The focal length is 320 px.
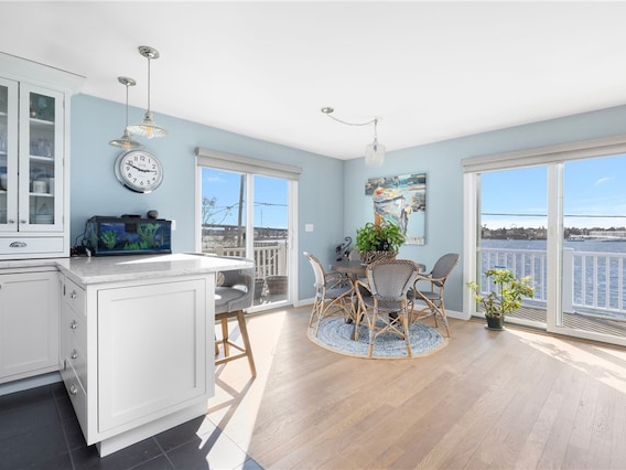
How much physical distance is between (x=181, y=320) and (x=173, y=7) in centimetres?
175

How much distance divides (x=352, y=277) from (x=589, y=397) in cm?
210

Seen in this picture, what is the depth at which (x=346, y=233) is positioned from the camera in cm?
551

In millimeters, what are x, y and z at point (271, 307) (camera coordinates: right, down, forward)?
(-584, 1035, 4559)

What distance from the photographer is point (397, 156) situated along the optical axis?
4.78m

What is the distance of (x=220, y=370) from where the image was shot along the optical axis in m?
2.61

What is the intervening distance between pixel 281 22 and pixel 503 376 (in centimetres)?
296

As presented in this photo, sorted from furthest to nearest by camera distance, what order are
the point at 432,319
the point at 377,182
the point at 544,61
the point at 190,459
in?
1. the point at 377,182
2. the point at 432,319
3. the point at 544,61
4. the point at 190,459

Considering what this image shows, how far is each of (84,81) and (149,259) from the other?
1.60m

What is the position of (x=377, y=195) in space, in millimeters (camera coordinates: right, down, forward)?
(1039, -627, 5009)

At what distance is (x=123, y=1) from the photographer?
1.76 meters

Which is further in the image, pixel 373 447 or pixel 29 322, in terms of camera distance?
pixel 29 322

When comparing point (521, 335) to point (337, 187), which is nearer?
point (521, 335)

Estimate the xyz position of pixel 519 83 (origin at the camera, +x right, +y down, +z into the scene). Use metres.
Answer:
(1.74, -1.27, 2.58)

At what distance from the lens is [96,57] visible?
7.72ft

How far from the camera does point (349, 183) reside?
17.9ft

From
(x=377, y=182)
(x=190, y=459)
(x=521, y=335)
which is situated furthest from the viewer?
(x=377, y=182)

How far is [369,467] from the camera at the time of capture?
151cm

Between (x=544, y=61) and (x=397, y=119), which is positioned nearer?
(x=544, y=61)

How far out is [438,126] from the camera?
3698 mm

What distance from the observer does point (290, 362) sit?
2745 mm

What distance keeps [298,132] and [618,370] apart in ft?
12.9

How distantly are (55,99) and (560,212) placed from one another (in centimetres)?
489
